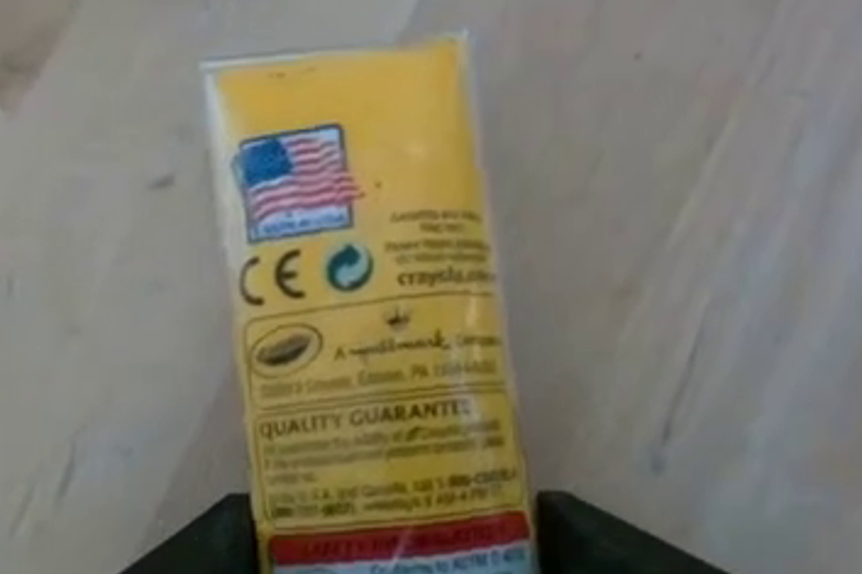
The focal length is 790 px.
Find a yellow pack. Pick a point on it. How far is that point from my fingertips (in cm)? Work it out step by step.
Where the fingertips would meet: at (394, 520), depth ≈ 11.0 cm
Yellow pack: at (360, 301), depth ≈ 8.8 cm
Ahead = object depth − fingertip depth = 8.8 − 11.0 = -2.2 cm
Right of the fingertips ≈ -0.6 cm
Down from the fingertips ≈ -2.8 cm
Total distance = √(ahead² + right² + down²) = √((-2.2)² + (-0.6)² + (-2.8)²) = 3.6 cm
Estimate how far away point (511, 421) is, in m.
0.09
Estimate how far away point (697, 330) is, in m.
0.10
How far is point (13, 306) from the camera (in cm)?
10.1
